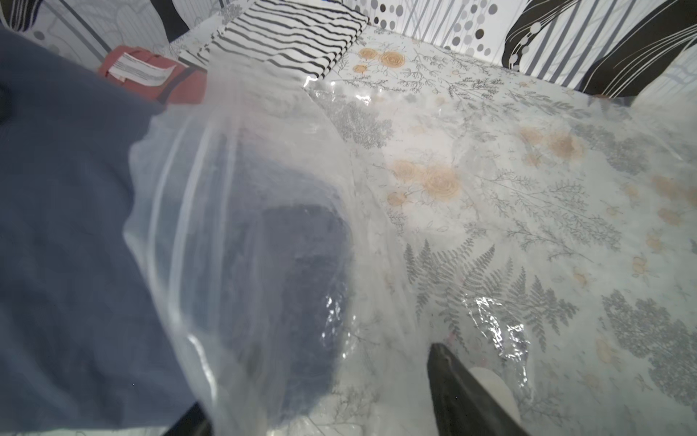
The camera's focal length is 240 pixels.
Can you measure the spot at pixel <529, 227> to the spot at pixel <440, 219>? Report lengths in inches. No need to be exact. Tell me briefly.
roughly 4 inches

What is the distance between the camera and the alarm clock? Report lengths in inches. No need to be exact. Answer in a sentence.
I can't spot any alarm clock.

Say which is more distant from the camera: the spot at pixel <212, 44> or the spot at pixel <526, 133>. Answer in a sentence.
That would be the spot at pixel <212, 44>.

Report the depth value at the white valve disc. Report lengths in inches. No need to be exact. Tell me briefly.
Maybe 8 inches.

